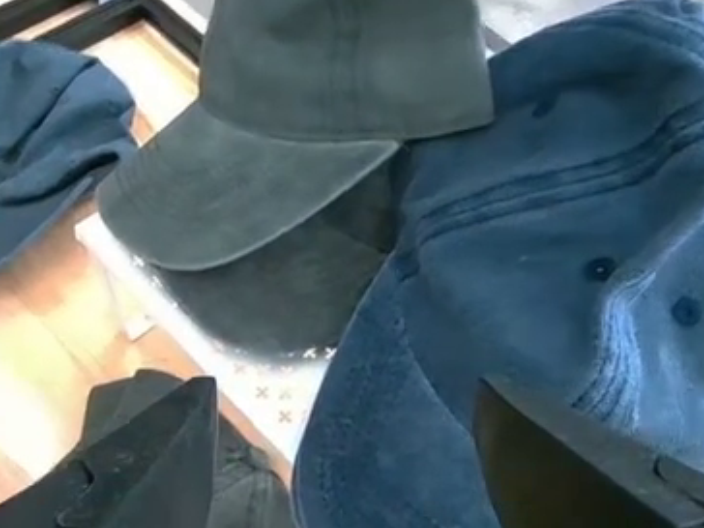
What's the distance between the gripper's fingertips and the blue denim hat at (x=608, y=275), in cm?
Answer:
12.8 cm
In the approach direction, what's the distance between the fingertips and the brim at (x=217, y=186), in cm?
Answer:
18.2 cm
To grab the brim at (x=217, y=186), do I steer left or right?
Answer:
left
